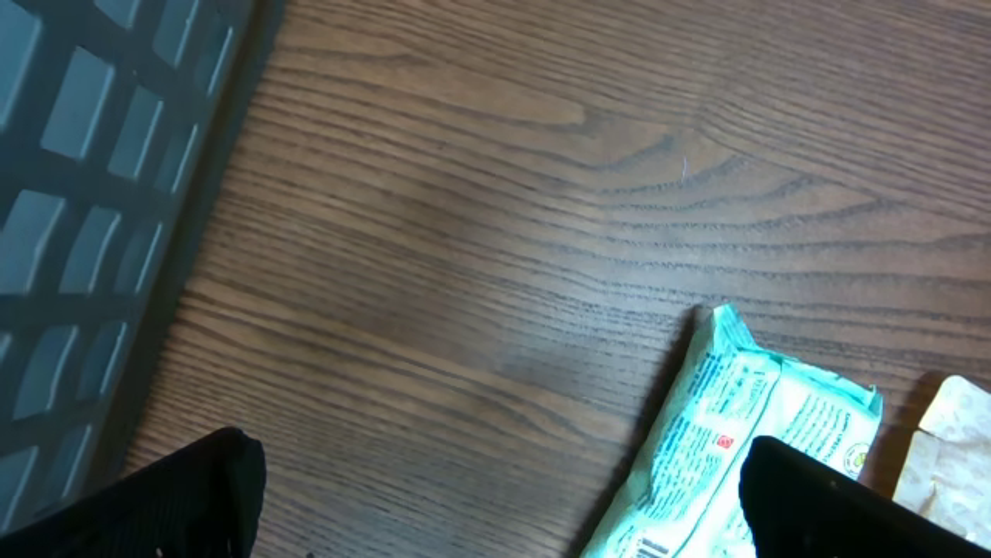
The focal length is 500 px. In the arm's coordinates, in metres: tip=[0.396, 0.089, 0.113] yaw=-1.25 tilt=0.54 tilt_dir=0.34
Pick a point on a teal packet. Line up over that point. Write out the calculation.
Teal packet: at (748, 394)
Going straight down, the gripper lands at: (498, 383)
Gap right in the image ≈ 0.091 m
Gap up in the image ≈ 0.000 m
Image right, in the arm's axes = (cos(yaw), sin(yaw)) = (cos(-1.25), sin(-1.25)) = (0.315, -0.949)
Image up, in the arm's axes = (-sin(yaw), cos(yaw)) = (0.949, 0.315)
Move = gap right × image right + gap up × image up = 0.091 × (0.315, -0.949) + 0.000 × (0.949, 0.315) = (0.029, -0.086) m
New position = tip + move = (0.396, 0.089) + (0.029, -0.086) = (0.425, 0.003) m
Distance to move = √(0.029² + (-0.086)²) = 0.091 m
Lined up to begin with (within 0.02 m)? 0.091 ≥ 0.02, so no
